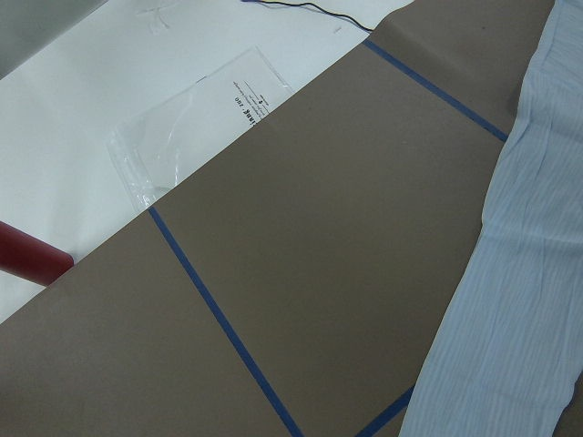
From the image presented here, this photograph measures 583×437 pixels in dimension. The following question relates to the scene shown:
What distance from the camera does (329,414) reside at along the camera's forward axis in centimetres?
43.2

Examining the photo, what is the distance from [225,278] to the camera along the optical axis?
526 millimetres

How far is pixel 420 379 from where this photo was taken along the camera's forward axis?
0.42m

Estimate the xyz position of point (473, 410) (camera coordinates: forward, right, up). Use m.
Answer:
(0.402, 0.172, -0.180)

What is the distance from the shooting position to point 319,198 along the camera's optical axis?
1.770 feet

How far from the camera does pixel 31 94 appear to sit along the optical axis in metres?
0.95

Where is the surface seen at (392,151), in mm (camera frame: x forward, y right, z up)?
(541, 128, 89)

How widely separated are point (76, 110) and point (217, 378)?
69.0cm

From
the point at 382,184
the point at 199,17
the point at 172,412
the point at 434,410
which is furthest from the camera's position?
the point at 199,17

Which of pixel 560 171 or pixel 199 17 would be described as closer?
pixel 560 171

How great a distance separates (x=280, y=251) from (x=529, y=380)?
0.957 feet

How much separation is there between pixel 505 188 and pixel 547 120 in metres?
0.10

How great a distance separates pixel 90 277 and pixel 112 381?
148 millimetres

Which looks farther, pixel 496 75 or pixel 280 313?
pixel 496 75

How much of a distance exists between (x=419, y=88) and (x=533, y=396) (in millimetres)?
389

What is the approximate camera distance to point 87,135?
0.85 meters

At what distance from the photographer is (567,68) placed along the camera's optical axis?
1.725 ft

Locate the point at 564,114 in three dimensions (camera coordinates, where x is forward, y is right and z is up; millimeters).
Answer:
(500, 323, 127)

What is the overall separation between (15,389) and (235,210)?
0.36m

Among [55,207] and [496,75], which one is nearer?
[496,75]

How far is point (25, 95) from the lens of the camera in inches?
37.76

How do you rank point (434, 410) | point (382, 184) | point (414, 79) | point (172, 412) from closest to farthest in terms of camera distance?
point (434, 410), point (172, 412), point (382, 184), point (414, 79)

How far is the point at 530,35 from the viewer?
0.56 metres
